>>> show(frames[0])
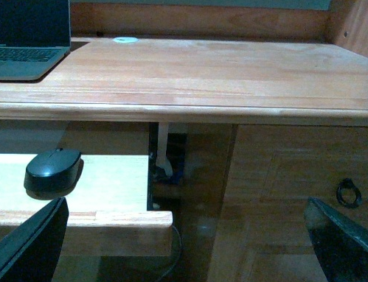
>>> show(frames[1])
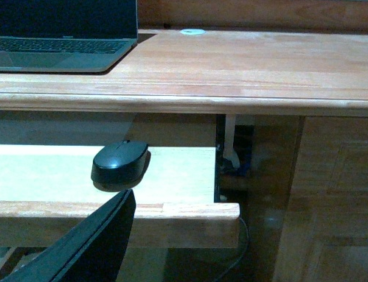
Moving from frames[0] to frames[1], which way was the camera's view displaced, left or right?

left

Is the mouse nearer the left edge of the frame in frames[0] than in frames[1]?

yes

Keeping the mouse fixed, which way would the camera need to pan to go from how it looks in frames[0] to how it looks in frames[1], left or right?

left

